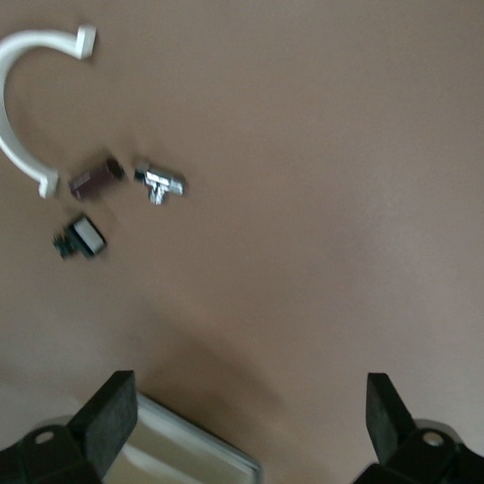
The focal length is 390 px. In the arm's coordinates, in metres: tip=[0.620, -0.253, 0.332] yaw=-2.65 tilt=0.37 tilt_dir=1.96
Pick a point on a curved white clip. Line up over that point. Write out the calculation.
Curved white clip: pixel (20, 42)
Going straight down, the gripper lands at: (276, 174)
Gap right in the picture ≈ -0.260 m
Gap up in the picture ≈ 0.146 m
Picture right, in the arm's axes = (cos(yaw), sin(yaw)) = (cos(-2.65), sin(-2.65)) = (-0.882, -0.472)
Picture up, in the arm's axes = (-sin(yaw), cos(yaw)) = (0.472, -0.882)
Move = gap right × picture right + gap up × picture up = -0.260 × (-0.882, -0.472) + 0.146 × (0.472, -0.882) = (0.298, -0.006) m
New position = tip + move = (0.620, -0.253) + (0.298, -0.006) = (0.918, -0.259) m
Length of the move = √(0.298² + (-0.006)²) = 0.298 m
Lined up before the move (within 0.02 m)? 0.298 ≥ 0.02, so no
